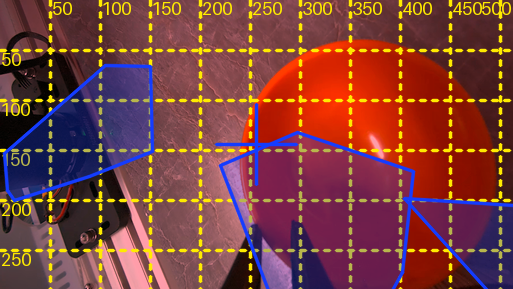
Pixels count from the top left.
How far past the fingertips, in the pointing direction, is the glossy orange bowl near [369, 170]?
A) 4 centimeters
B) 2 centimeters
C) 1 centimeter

A

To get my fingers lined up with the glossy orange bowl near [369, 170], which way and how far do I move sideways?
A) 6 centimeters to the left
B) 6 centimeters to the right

B

